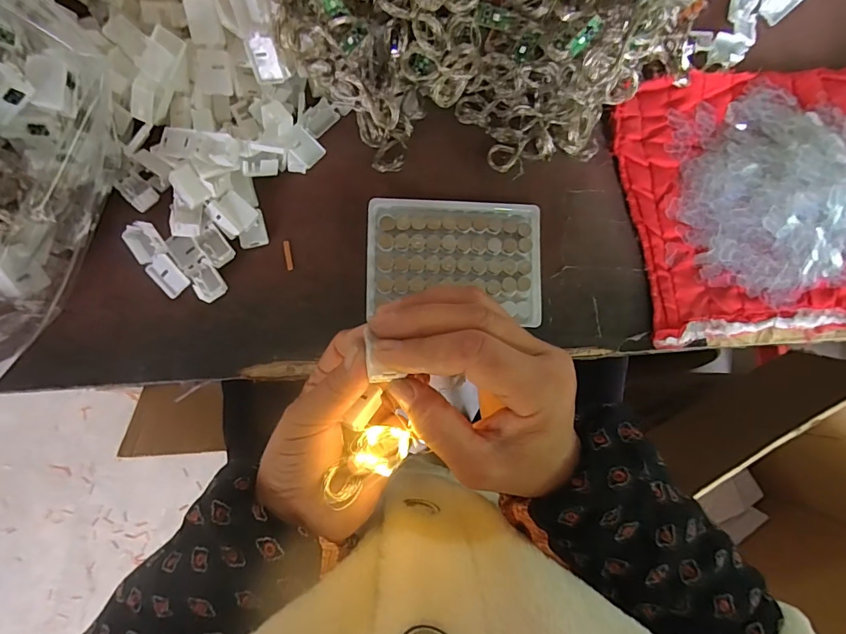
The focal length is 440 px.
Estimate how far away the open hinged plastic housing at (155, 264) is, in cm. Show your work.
Edge pixels: (132, 224), (180, 294)
Real size ≈ 6.0 cm
Size in the image = √((180 - 132)² + (294 - 224)²) = 85 px
Distance from the camera = focal length × real size / size in the image = 440 × 6.0 / 85 = 31.1 cm
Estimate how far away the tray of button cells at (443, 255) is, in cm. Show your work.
Edge pixels: (366, 262), (540, 262)
Real size ≈ 13.0 cm
Size in the image = 540 - 366 = 174 px
Distance from the camera = focal length × real size / size in the image = 440 × 13.0 / 174 = 32.9 cm
